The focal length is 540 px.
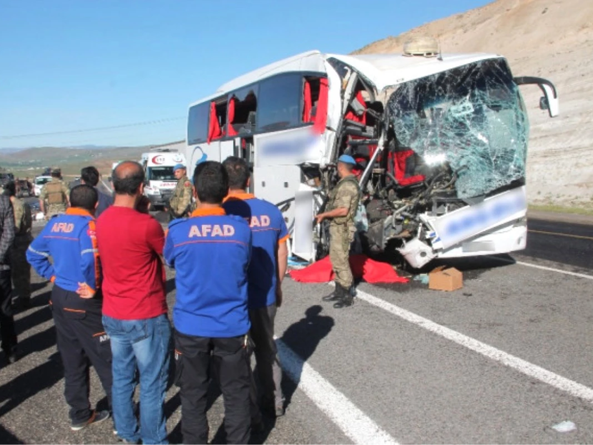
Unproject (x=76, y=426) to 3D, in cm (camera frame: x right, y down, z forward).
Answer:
(-157, 145, 389)

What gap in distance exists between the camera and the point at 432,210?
7944 mm

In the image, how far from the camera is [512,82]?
8.11 metres

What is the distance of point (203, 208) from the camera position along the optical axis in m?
3.16

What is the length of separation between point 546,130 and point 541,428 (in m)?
31.7

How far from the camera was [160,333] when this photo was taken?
3382 millimetres

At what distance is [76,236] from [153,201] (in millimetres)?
19533

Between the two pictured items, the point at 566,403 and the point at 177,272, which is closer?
the point at 177,272

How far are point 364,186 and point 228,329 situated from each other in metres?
5.56

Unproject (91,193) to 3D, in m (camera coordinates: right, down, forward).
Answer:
(-1.51, -0.21, 4.03)

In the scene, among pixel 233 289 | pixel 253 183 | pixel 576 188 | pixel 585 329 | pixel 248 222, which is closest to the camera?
pixel 233 289

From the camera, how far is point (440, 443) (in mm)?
3490

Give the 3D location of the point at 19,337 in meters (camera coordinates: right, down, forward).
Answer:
(-3.06, 1.27, 6.04)

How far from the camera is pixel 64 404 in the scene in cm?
431

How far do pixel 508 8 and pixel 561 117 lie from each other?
33.0 meters

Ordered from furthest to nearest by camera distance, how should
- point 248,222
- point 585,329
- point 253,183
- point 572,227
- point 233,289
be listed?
point 572,227
point 253,183
point 585,329
point 248,222
point 233,289

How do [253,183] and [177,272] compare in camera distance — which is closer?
[177,272]

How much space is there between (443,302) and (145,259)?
4557mm

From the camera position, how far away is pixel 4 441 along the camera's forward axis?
3.77 meters

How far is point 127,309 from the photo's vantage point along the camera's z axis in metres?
3.29

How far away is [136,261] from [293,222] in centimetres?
599

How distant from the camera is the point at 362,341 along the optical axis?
18.0 feet
